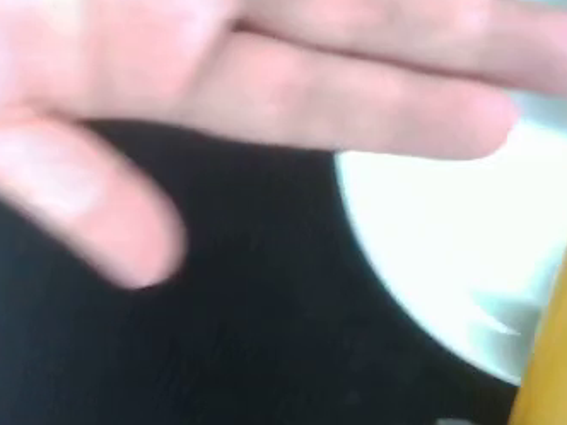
Between pixel (x=181, y=328) and pixel (x=467, y=197), what's the distance in cm? Return JSON.
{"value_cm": 11}
Could you estimate how far pixel (x=134, y=333) is from the camera in cm? Return JSON.
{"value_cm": 39}
Give an estimate of the distance between pixel (x=134, y=333) and pixel (x=64, y=253). I need it in cm. Return JSON.
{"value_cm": 4}
